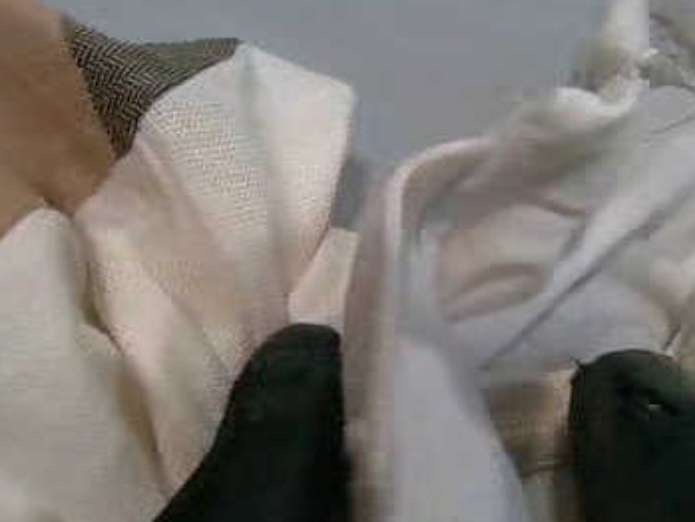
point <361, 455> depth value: 2.9 in
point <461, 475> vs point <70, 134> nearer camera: point <461, 475>
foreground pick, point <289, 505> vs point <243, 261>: point <289, 505>
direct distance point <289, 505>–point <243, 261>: 2.0 in
